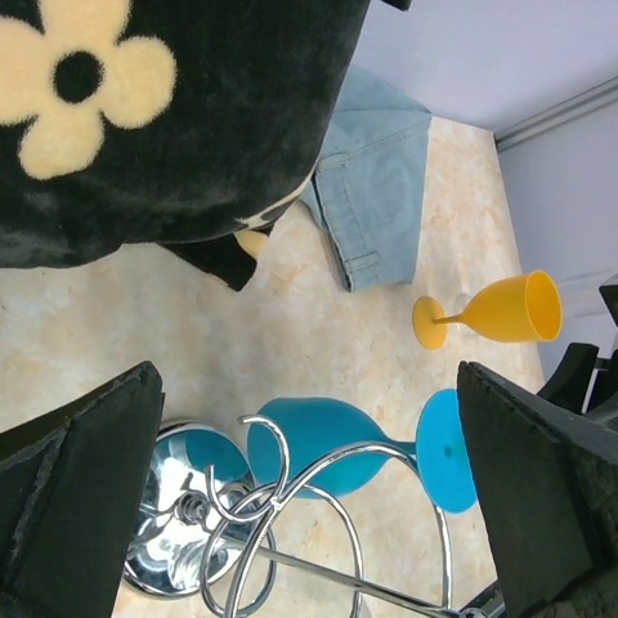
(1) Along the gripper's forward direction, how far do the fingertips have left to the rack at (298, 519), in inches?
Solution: 3.4 inches
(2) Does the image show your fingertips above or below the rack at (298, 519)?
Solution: above
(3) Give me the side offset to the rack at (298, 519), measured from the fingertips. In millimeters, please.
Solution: 11 millimeters to the left
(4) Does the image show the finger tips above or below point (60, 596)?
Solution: above
